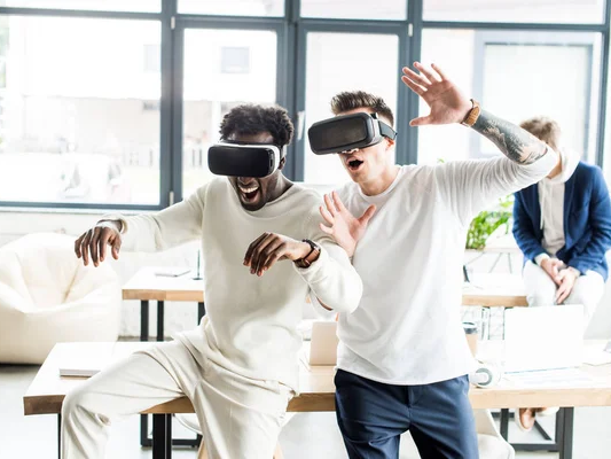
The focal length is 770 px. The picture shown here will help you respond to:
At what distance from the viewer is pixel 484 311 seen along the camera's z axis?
11.2 ft

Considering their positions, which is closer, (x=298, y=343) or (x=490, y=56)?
(x=298, y=343)

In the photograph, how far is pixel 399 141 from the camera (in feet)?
17.6

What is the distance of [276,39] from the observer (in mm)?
5273

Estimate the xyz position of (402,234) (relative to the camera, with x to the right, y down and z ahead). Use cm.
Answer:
(24, 1, 188)

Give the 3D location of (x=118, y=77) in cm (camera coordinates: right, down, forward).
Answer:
(-129, -105, 533)

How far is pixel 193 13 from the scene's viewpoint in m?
5.19

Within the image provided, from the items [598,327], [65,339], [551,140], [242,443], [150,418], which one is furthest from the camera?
[598,327]

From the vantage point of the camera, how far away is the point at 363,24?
5221 mm

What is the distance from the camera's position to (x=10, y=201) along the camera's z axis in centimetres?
537

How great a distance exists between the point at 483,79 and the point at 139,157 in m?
2.46

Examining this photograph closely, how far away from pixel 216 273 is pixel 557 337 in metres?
1.01

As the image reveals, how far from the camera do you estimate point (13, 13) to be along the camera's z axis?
17.1ft

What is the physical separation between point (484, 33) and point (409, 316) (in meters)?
3.94

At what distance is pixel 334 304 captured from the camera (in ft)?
5.67

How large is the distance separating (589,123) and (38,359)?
396 centimetres

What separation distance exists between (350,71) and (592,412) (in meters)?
2.71

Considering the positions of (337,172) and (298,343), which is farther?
(337,172)

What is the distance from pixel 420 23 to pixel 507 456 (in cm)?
348

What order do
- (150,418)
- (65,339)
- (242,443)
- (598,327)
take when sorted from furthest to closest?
1. (598,327)
2. (65,339)
3. (150,418)
4. (242,443)

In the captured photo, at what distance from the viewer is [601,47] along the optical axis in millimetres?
5301

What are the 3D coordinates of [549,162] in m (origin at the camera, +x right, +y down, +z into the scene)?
(0.58, -0.16, 1.81)

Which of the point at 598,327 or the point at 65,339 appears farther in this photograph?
the point at 598,327
